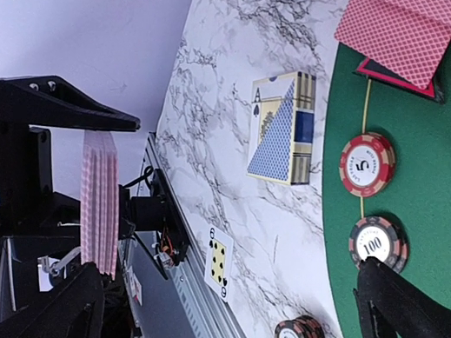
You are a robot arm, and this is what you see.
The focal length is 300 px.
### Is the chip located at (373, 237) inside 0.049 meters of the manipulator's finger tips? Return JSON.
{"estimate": false}

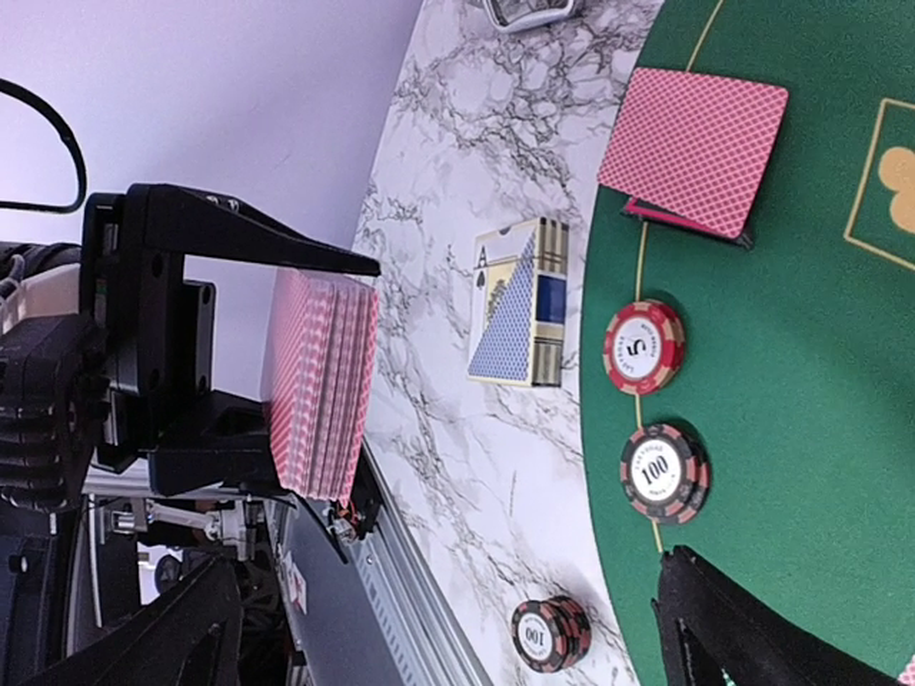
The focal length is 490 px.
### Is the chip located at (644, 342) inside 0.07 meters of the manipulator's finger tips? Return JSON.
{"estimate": false}

